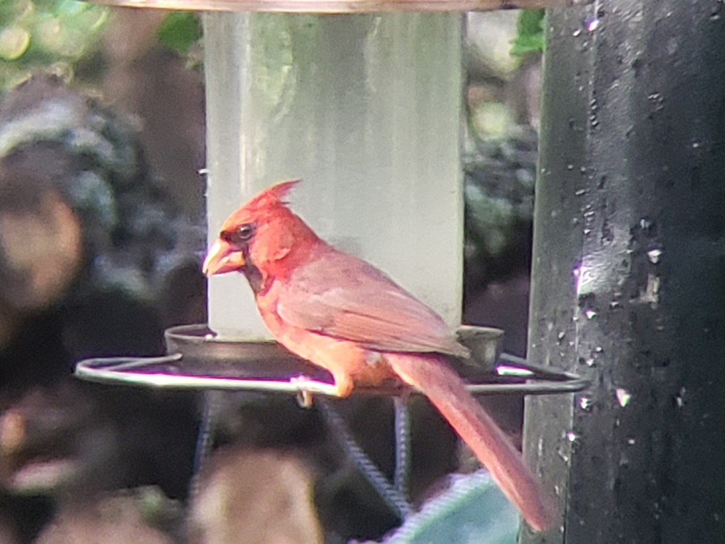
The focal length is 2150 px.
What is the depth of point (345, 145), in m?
1.059
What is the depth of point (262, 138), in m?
1.070
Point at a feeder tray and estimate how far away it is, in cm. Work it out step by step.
Pixel: (307, 378)
Endpoints: (79, 364), (586, 382)
Span in the image = sqrt((586 - 79)**2 + (382 - 364)**2) = 507 px
Real span ~ 24.8 cm
Depth = focal length * real span / span in the image = 2150 * 24.8 / 507 = 105.2 cm
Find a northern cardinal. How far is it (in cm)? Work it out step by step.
Pixel: (362, 329)
Endpoints: (232, 215), (554, 508)
Span in the image = sqrt((554 - 232)**2 + (508 - 215)**2) = 435 px
Real span ~ 20.2 cm
Depth = focal length * real span / span in the image = 2150 * 20.2 / 435 = 99.8 cm
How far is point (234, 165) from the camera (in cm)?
108.6
